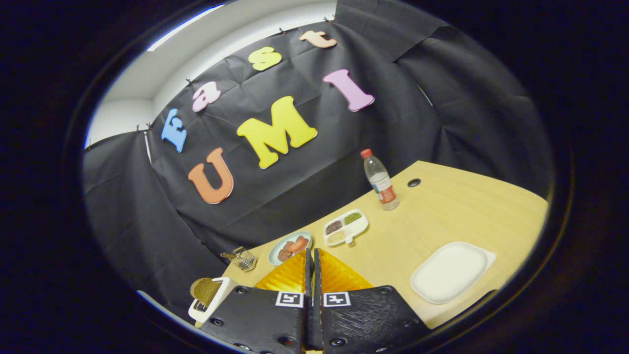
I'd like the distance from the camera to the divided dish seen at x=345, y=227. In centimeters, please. roughly 51.9 cm
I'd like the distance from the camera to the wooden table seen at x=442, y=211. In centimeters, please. roughly 32.2 cm
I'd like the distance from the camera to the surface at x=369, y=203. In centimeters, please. roughly 61.4 cm
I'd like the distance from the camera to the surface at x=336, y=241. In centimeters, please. roughly 47.2 cm
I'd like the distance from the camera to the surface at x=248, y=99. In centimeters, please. roughly 71.7 cm
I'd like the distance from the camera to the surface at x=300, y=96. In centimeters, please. roughly 73.4 cm
